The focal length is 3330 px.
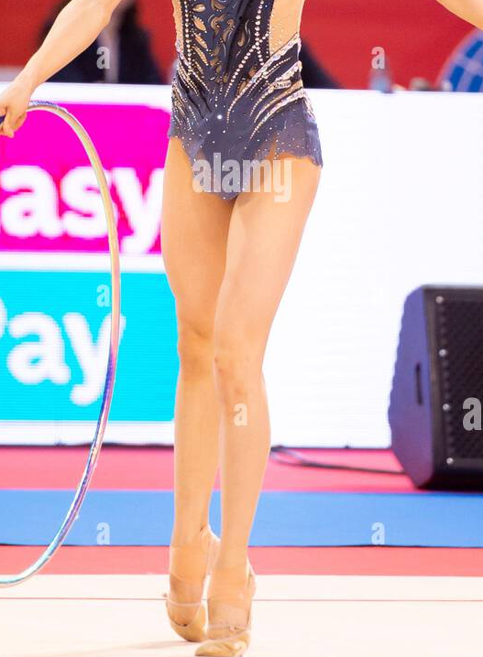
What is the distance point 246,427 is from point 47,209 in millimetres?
4753

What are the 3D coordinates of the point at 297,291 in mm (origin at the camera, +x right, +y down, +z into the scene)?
(183, -122, 10931)

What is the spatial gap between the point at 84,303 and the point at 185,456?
4304mm

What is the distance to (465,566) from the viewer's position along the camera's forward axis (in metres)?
7.89

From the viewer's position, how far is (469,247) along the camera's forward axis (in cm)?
1111

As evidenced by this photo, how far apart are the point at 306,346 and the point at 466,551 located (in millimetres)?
2649

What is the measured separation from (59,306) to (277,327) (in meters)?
0.71

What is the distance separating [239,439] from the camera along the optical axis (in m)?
6.12

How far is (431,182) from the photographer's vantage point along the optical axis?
1112 centimetres

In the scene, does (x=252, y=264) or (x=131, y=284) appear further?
(x=131, y=284)

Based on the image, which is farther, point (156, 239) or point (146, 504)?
point (156, 239)

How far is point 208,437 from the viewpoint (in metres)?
6.49

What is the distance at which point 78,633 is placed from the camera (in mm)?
6374

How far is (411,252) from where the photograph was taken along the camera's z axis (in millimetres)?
11060

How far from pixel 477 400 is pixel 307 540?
1.40m

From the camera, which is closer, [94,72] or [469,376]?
[469,376]

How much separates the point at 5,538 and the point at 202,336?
1.87 meters

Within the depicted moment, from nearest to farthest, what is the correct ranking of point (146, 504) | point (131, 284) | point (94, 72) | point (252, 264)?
point (252, 264)
point (146, 504)
point (131, 284)
point (94, 72)

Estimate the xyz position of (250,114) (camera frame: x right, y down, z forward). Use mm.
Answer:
(17, -401, 6236)

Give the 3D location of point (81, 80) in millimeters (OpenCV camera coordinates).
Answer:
(-617, -957, 12796)

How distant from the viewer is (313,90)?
1105cm

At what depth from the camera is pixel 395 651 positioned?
241 inches

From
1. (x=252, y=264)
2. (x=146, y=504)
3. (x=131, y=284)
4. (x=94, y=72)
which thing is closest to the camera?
(x=252, y=264)
